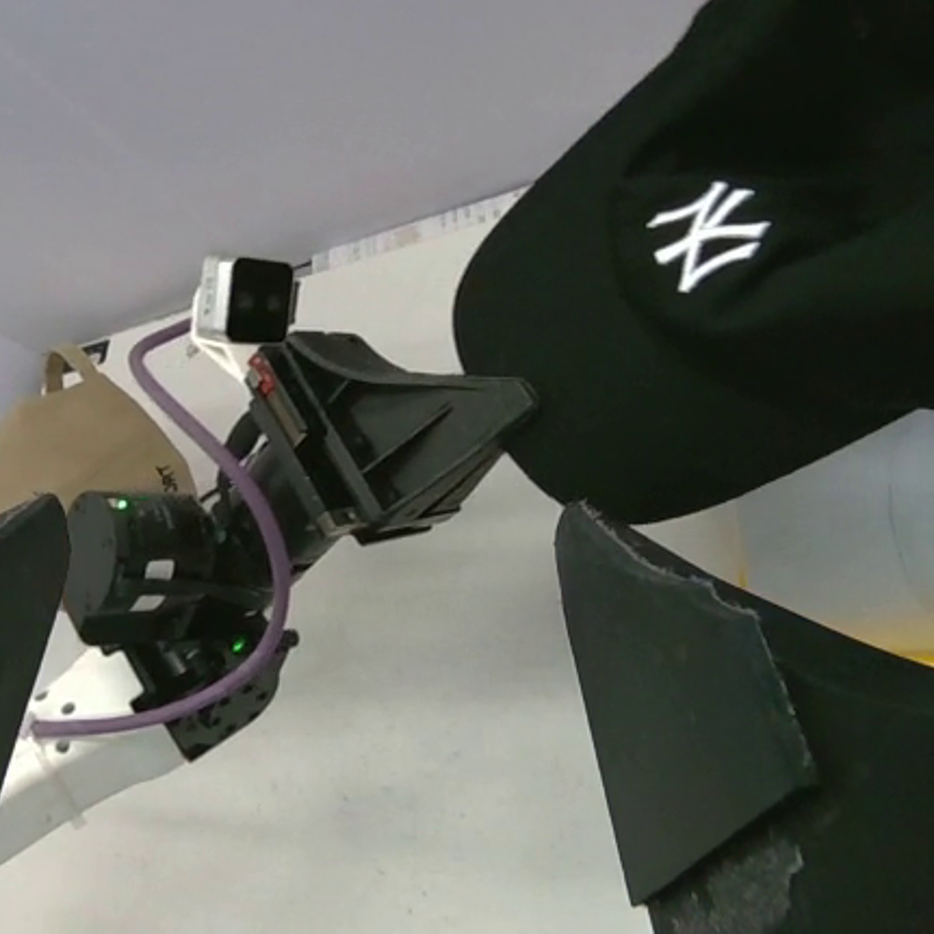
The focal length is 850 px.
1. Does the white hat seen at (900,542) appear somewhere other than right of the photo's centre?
No
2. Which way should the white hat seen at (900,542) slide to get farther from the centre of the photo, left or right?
Right
